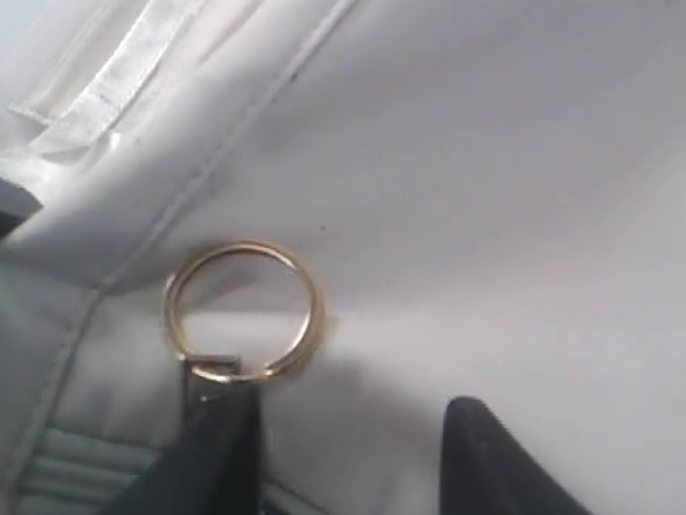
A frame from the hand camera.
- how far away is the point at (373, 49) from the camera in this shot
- around 156mm
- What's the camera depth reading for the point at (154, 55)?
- around 332mm
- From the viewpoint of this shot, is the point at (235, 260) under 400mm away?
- yes
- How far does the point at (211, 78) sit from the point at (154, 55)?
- around 200mm
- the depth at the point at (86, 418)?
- around 139mm
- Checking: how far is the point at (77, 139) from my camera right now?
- around 309mm
